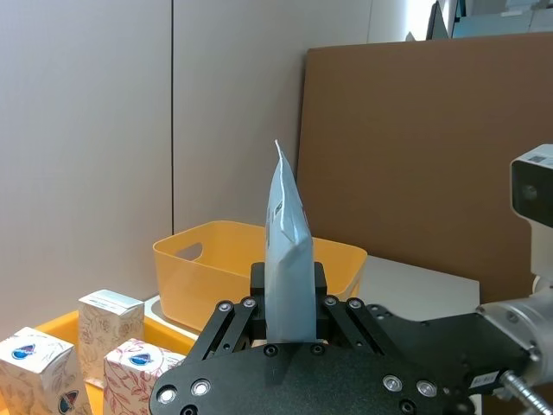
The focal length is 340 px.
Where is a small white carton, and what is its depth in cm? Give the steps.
Position in the image: (110, 316)
Opposite edges: (79, 338), (142, 338)
Apparent size = 142 - 79 = 63 px
True size ≈ 6.9 cm
Depth = focal length × true size / apparent size = 340 × 6.9 / 63 = 37.2 cm
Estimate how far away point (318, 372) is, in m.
0.128
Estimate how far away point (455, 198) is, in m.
0.732
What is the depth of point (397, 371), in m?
0.127
